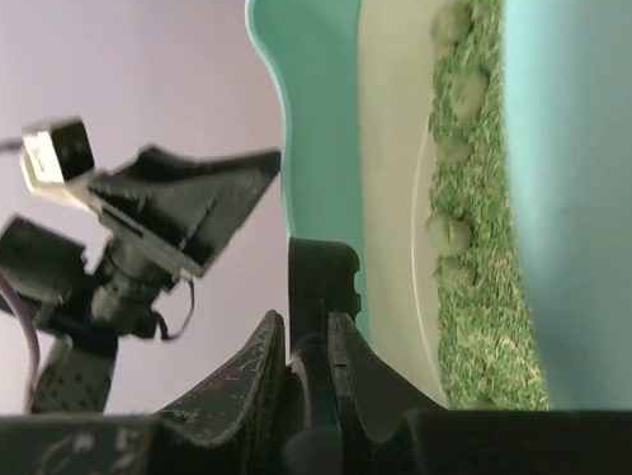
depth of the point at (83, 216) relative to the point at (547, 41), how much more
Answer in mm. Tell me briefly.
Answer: My estimate is 629 millimeters.
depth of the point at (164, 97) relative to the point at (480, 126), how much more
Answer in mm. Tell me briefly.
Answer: My estimate is 368 millimeters.
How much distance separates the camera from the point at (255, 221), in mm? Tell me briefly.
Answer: The point at (255, 221) sits about 795 millimeters away.
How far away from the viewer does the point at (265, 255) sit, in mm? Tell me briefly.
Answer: The depth is 805 millimeters.
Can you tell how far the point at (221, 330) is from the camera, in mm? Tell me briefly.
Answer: That's 803 millimeters.
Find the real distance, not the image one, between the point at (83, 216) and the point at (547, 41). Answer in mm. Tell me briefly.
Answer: Somewhere around 739 millimeters.
